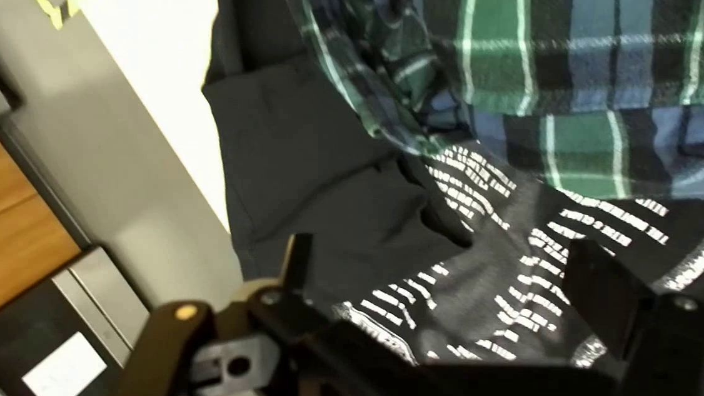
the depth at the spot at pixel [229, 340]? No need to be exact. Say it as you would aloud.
eleven centimetres
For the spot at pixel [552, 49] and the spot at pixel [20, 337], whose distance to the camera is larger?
the spot at pixel [20, 337]
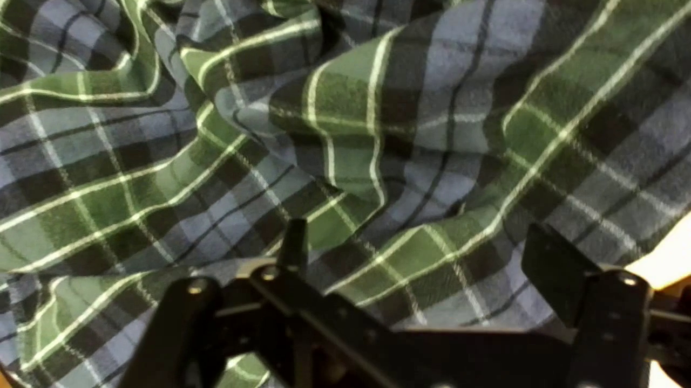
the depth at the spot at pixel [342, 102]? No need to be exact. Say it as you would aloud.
seventeen centimetres
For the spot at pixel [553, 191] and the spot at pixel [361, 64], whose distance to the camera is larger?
the spot at pixel [553, 191]
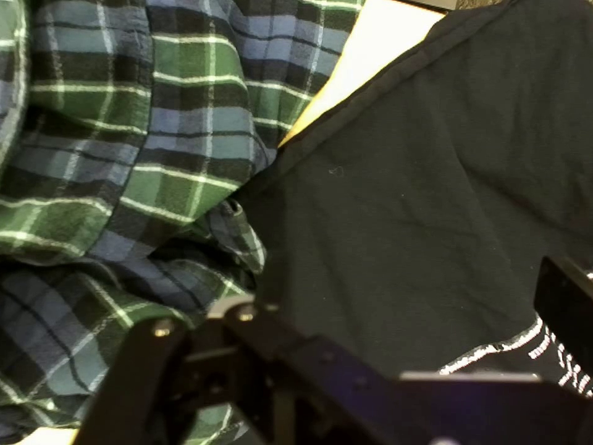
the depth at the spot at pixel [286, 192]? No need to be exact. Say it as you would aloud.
thirty-two centimetres
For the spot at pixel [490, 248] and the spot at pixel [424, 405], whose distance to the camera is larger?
the spot at pixel [490, 248]
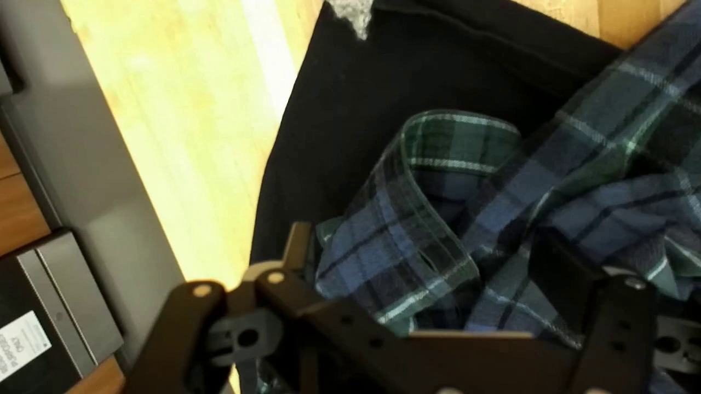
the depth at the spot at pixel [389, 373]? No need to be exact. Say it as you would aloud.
seven centimetres
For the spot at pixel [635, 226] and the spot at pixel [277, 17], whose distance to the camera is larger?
the spot at pixel [277, 17]
